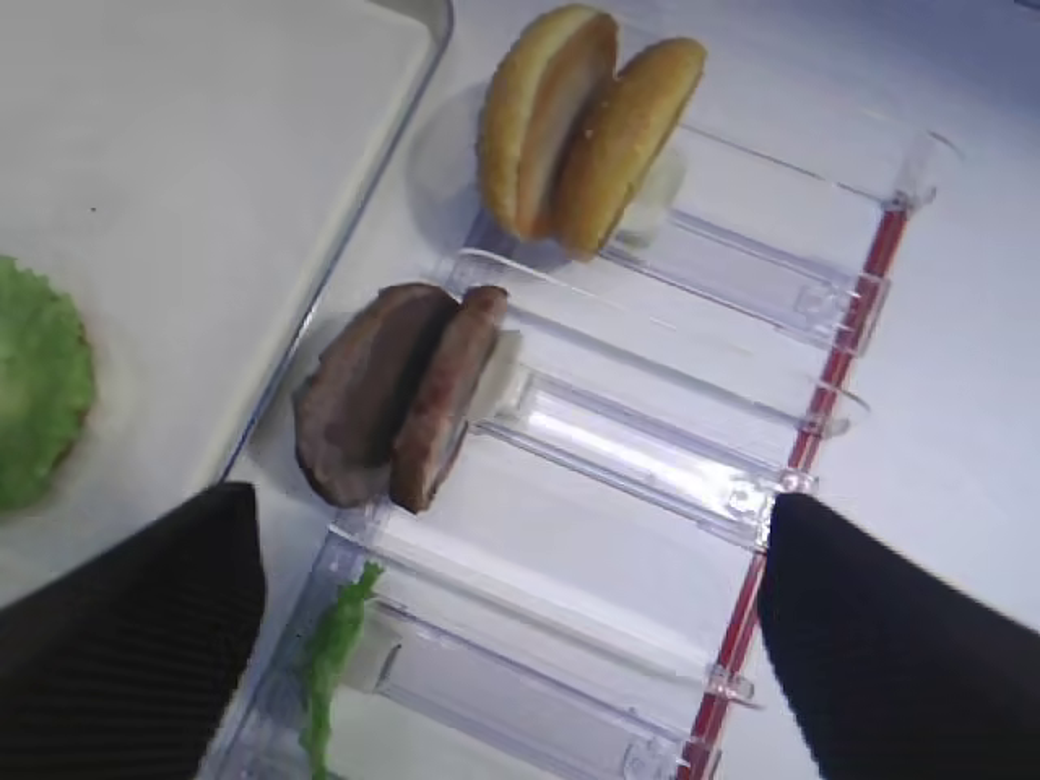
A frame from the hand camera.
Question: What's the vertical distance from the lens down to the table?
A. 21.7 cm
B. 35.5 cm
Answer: B

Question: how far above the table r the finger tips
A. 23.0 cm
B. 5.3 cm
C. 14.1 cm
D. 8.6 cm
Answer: A

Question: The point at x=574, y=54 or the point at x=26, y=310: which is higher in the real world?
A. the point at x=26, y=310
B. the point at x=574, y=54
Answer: B

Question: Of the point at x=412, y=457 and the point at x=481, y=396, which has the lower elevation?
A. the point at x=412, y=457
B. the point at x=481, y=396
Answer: B

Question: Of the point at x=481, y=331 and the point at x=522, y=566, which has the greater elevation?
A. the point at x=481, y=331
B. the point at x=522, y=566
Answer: A

